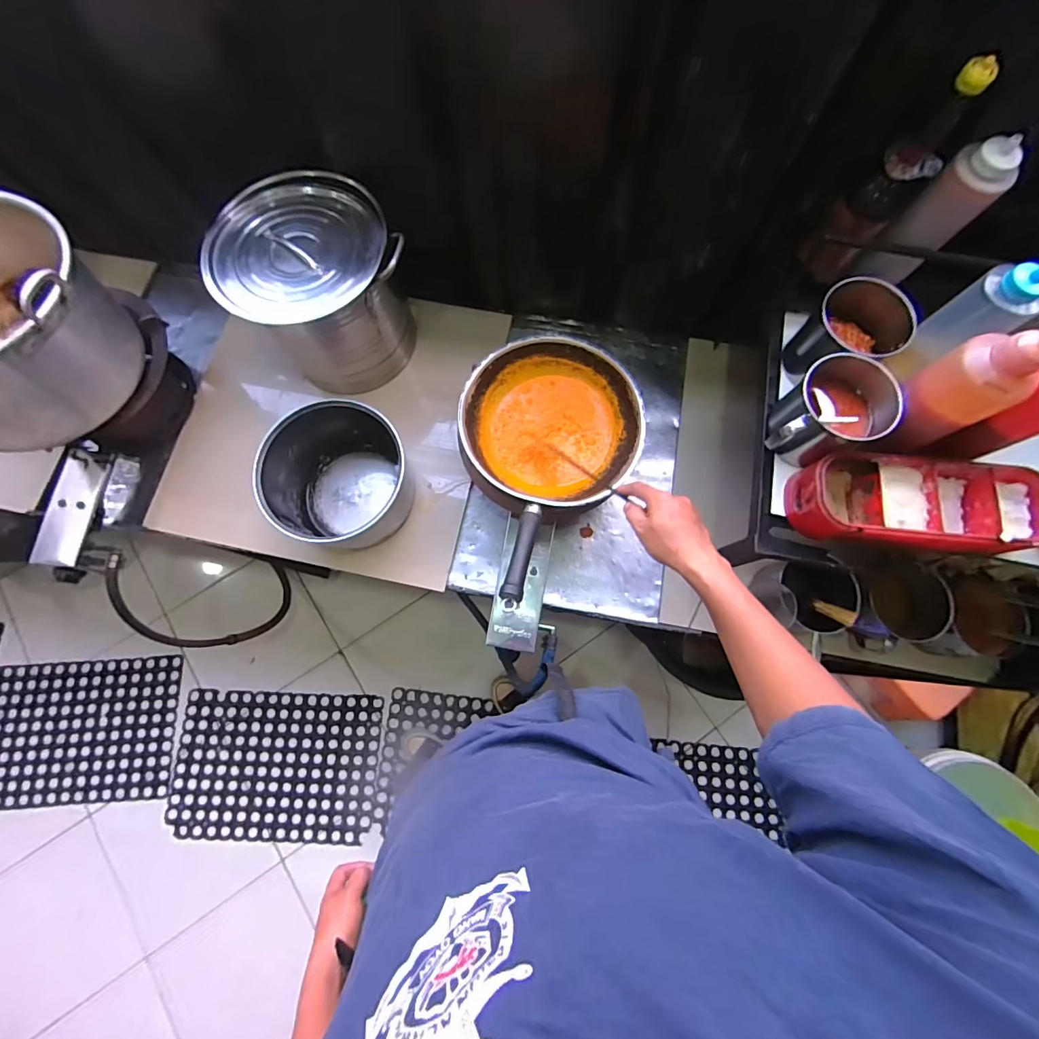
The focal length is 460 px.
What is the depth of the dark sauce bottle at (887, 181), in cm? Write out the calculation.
Edge pixels: (1000, 64), (806, 274)
Real size ≈ 35.6 cm
Size in pixels = √((1000 - 806)² + (274 - 64)²) = 286 px
Distance = focal length · real size / size in pixels = 460 · 35.6 / 286 = 57.3 cm
